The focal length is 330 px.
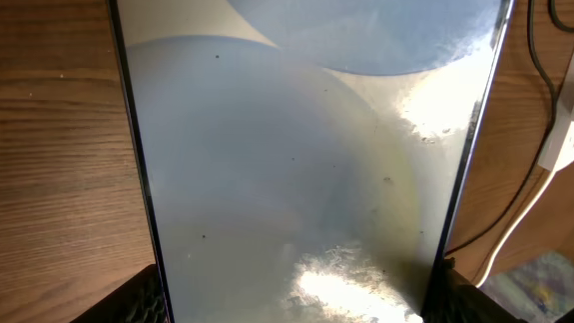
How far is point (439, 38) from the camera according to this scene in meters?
0.064

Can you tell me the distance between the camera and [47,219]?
219mm

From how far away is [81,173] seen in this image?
0.214 metres

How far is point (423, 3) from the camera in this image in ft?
0.200

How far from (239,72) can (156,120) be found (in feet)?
0.070

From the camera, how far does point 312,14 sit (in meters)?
0.063

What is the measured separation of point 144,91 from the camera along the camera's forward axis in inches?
2.69

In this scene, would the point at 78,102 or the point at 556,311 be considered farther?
the point at 556,311

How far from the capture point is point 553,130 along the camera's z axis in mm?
459

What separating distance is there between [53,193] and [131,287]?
18.1 centimetres

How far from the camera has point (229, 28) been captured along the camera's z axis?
0.064 metres

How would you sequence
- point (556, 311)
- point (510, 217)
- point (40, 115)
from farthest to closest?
1. point (556, 311)
2. point (510, 217)
3. point (40, 115)

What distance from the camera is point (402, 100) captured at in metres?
0.068

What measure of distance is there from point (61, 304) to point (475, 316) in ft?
0.994

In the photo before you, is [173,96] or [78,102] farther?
[78,102]

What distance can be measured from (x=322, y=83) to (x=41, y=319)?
1.027ft

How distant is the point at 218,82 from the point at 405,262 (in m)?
0.065

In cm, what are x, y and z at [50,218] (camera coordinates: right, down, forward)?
(-16.3, 3.9, 21.9)

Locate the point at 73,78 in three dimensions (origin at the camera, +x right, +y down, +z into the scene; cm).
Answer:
(-12.4, -4.8, 18.6)

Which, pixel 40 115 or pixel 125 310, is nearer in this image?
pixel 125 310

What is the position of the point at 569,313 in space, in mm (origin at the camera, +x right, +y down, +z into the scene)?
(308, 166, 350)

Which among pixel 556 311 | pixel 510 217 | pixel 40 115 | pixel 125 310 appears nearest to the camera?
pixel 125 310

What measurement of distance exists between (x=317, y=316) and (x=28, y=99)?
19.7 cm
